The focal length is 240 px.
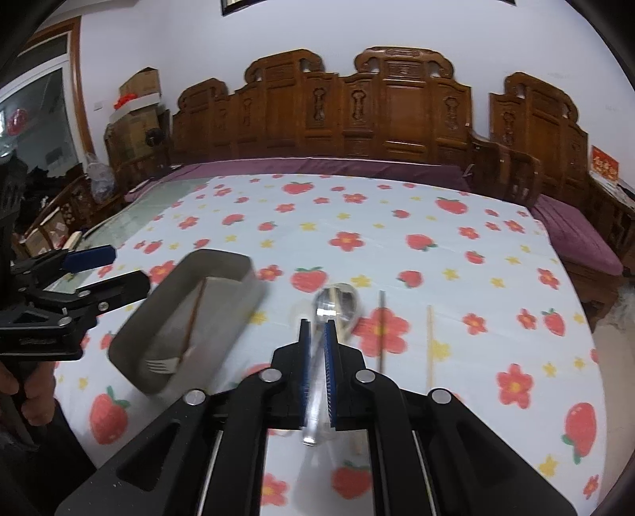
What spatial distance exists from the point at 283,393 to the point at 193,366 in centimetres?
17.6

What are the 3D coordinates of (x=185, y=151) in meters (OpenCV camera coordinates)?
(-1.031, -0.920, 1.583)

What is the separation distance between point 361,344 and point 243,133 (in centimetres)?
154.5

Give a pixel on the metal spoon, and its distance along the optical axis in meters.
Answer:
[337, 304], 0.267 meters

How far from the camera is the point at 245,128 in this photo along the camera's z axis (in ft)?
4.398

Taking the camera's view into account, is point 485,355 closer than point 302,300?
Yes

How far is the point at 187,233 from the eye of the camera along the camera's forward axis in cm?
49.2

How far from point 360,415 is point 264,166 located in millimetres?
1307

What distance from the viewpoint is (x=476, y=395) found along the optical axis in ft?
0.607

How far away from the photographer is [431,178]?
91.2 cm

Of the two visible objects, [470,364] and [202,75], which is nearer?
[470,364]

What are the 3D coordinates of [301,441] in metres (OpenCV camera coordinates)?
(-0.013, 0.156, 0.179)

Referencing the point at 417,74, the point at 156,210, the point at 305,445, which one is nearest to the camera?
the point at 305,445

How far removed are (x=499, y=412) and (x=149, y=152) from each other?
2267 millimetres

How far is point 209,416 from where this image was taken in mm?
62

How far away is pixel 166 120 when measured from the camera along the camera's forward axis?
5.075ft

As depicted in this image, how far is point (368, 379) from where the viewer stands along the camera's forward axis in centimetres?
7.5

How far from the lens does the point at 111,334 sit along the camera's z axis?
279 millimetres
